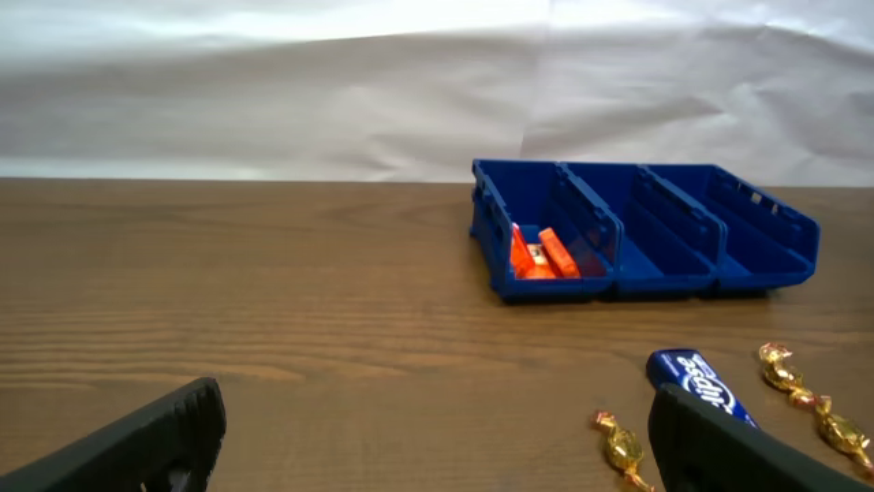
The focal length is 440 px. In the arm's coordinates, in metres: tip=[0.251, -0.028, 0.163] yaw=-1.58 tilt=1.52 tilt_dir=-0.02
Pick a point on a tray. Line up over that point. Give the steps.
Tray: pixel (642, 279)
Where the gripper would land: below the image
Error right in the image ≈ 0.185 m
Error up in the image ≈ 0.275 m
Image right, in the arm's axes = (cos(yaw), sin(yaw)) = (cos(-1.58), sin(-1.58)) = (-0.009, -1.000)
Image up, in the arm's axes = (-sin(yaw), cos(yaw)) = (1.000, -0.009)
Move = error right × image right + error up × image up = 0.185 × (-0.009, -1.000) + 0.275 × (1.000, -0.009) = (0.273, -0.187) m
Goal = tip + move = (0.251, -0.028) + (0.273, -0.187) = (0.524, -0.215) m
Length of the move = √(0.273² + (-0.187)²) = 0.331 m
Lined up already (within 0.02 m)? 0.331 ≥ 0.02, so no
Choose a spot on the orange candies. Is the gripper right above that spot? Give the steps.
Orange candies: pixel (540, 253)
Where the gripper would land: below the image
Error right in the image ≈ 0.103 m
Error up in the image ≈ 0.323 m
Image right, in the arm's axes = (cos(yaw), sin(yaw)) = (cos(-1.58), sin(-1.58)) = (-0.009, -1.000)
Image up, in the arm's axes = (-sin(yaw), cos(yaw)) = (1.000, -0.009)
Move = error right × image right + error up × image up = 0.103 × (-0.009, -1.000) + 0.323 × (1.000, -0.009) = (0.322, -0.106) m
Goal = tip + move = (0.251, -0.028) + (0.322, -0.106) = (0.573, -0.134) m
Length of the move = √(0.322² + (-0.106)²) = 0.339 m
Lined up (within 0.02 m)? 0.339 ≥ 0.02, so no
